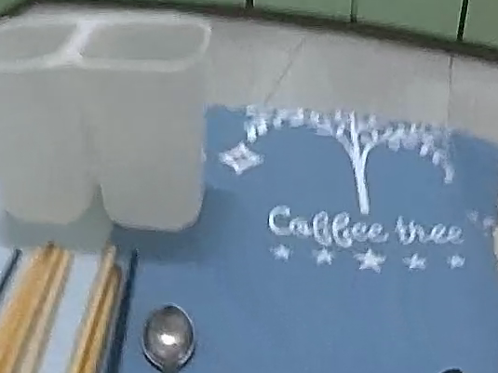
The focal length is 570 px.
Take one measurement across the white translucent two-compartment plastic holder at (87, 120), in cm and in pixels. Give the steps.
Actual size ≈ 14.2 cm
Edges: (73, 221), (84, 11)
Size in the image = √((84 - 73)² + (221 - 11)²) = 210 px
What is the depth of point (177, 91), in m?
0.305
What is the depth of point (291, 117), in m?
0.470
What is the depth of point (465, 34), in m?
1.648
